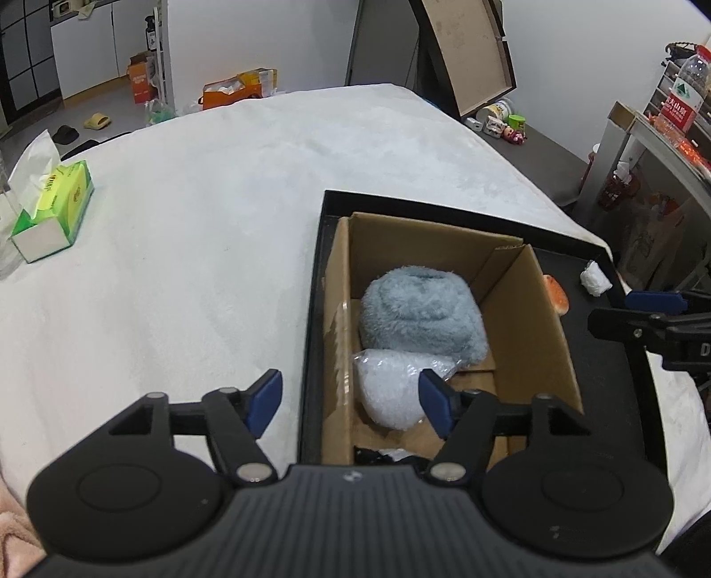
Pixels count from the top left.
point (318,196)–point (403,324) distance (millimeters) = 245
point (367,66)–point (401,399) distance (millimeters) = 1713
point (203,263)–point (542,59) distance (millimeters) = 1090
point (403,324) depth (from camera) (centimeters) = 21.5
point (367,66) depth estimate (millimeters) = 1390
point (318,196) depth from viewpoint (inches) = 15.7
